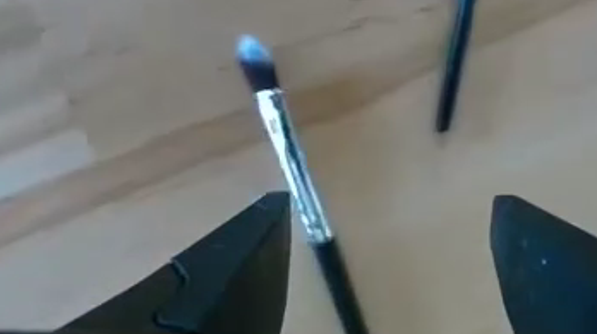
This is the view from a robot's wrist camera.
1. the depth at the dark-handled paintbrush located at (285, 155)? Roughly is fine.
approx. 5 inches
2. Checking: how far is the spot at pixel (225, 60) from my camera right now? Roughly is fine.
approx. 5 inches
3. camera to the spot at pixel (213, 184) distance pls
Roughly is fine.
approx. 6 inches
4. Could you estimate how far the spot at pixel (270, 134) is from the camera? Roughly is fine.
approx. 5 inches
